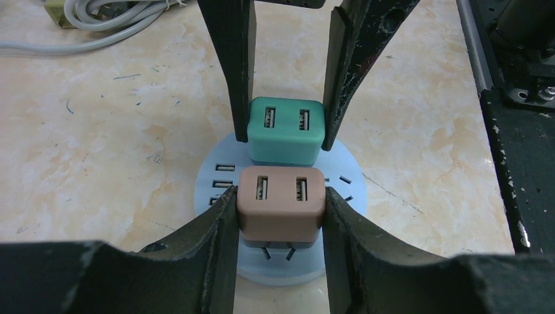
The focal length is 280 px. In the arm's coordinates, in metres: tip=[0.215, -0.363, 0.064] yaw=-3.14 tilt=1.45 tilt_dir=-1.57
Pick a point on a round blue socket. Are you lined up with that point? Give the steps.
Round blue socket: at (278, 271)
Where the gripper would land if lowered straight down: (282, 193)
Gap right in the picture ~ -0.002 m
Gap up in the picture ~ -0.033 m
Picture right, in the arm's axes = (cos(yaw), sin(yaw)) = (cos(-3.14), sin(-3.14)) = (-1.000, -0.002)
Picture up, in the arm's axes = (-sin(yaw), cos(yaw)) = (0.002, -1.000)
Move = gap right * picture right + gap up * picture up = -0.002 * (-1.000, -0.002) + (-0.033) * (0.002, -1.000) = (0.002, 0.033) m
Target = tip + move = (0.215, -0.363) + (0.002, 0.033) = (0.217, -0.330) m
Length of the move = sqrt(0.002**2 + 0.033**2) = 0.033 m
Lined up (within 0.02 m)? 0.033 >= 0.02, so no
